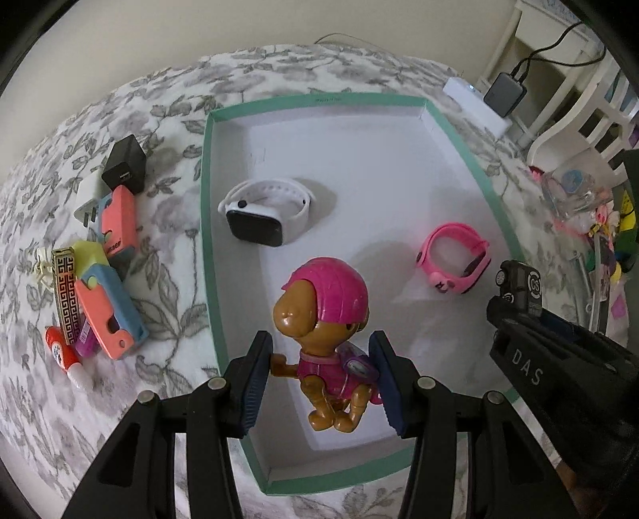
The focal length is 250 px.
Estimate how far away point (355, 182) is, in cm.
18.2
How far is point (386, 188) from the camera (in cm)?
18.3
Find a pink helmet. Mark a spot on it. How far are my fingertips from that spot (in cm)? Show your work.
Where the fingertips would meet: pixel (317, 338), depth ≈ 13.1 cm
Pink helmet: pixel (340, 289), depth ≈ 9.3 cm
Forward = object depth - fingertip depth = 9.3 - 13.1 = -3.8 cm
Right of the fingertips ≈ 0.9 cm
Down from the fingertips ≈ -2.9 cm
Total distance = √(forward² + right² + down²) = √((-3.8)² + 0.9² + (-2.9)²) = 4.9 cm
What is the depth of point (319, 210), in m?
0.172
